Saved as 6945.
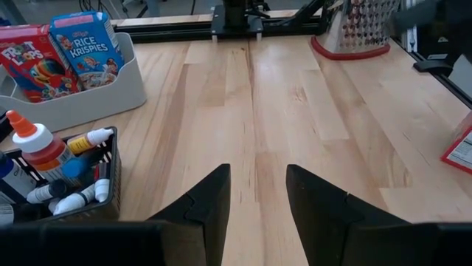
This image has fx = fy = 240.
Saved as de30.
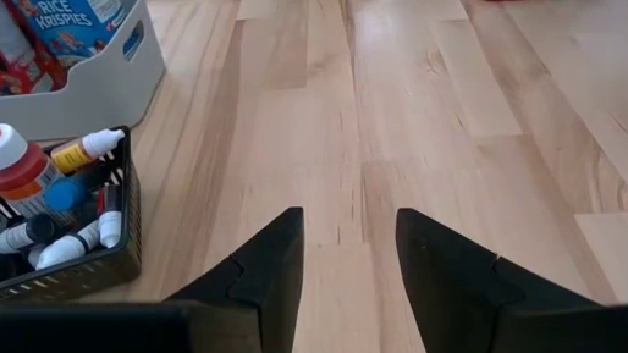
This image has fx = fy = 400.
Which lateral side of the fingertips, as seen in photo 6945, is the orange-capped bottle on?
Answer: left
